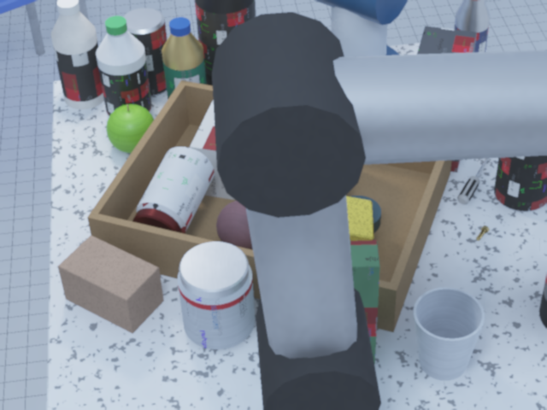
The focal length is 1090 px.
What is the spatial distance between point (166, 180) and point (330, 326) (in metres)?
0.48

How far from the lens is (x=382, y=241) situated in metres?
1.42

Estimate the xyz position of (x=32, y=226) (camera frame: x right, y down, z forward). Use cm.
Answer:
(-60.9, 5.5, 274.6)

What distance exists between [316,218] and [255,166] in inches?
3.62

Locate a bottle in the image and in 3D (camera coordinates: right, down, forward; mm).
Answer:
[182,55], at (-130, -212, 1552)

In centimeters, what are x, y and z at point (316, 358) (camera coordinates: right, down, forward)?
(3.9, 13.8, 98.3)

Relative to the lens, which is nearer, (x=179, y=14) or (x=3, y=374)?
(x=3, y=374)

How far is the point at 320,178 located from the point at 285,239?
0.09 m

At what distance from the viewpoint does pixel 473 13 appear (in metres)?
1.59

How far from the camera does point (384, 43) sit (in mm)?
1603

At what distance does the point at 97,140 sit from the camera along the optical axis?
1596mm

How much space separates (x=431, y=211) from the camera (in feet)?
4.61

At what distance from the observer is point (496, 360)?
127.8 cm

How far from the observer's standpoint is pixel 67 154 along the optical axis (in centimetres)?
157.5

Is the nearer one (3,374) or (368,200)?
(368,200)

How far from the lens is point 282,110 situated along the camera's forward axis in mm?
766

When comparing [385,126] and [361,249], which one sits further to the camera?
[361,249]

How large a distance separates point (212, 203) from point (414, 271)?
0.969 ft
